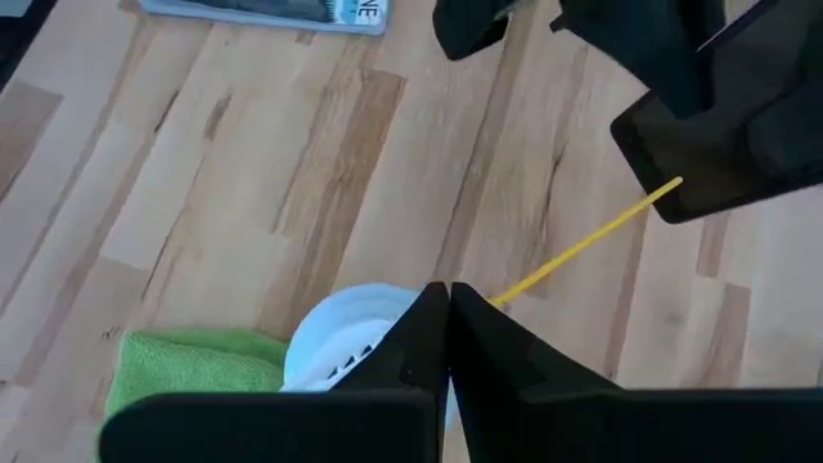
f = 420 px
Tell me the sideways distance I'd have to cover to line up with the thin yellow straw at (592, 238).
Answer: Right: 0.122 m.
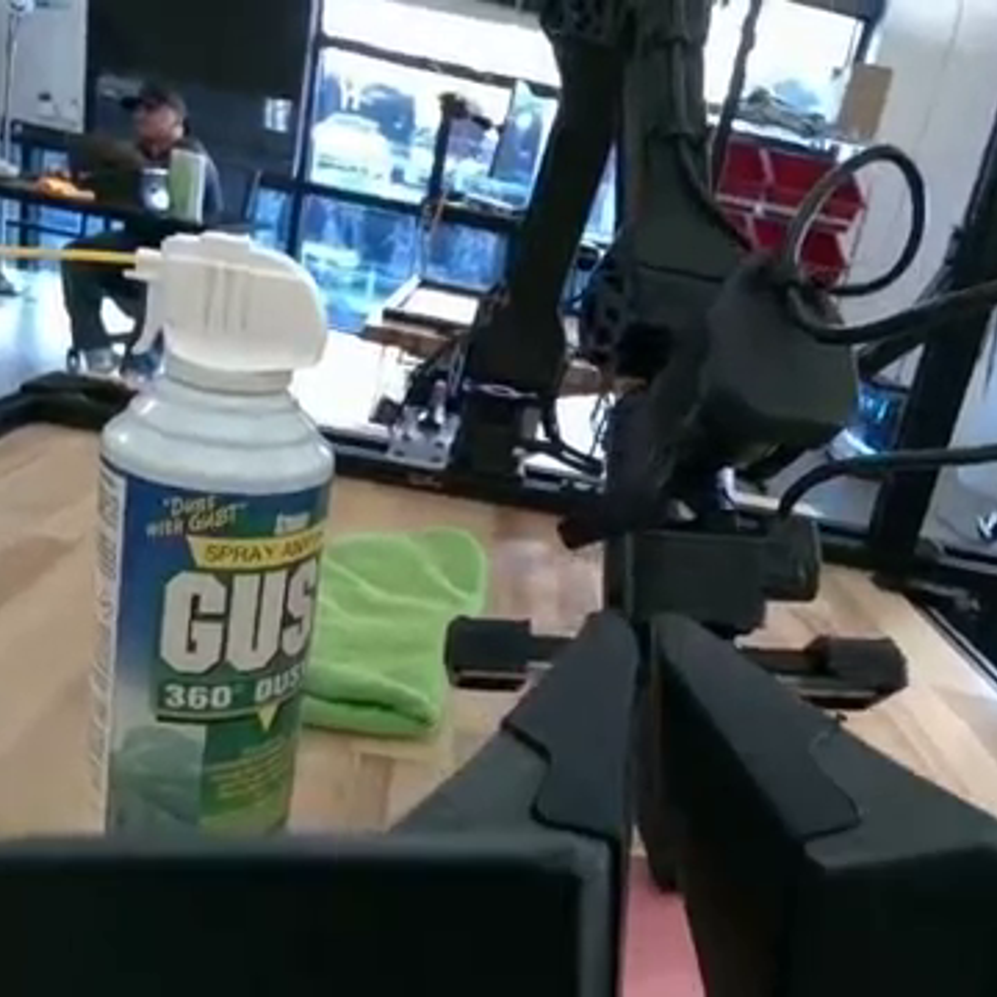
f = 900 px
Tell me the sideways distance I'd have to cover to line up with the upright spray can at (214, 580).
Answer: Left: 0.094 m.
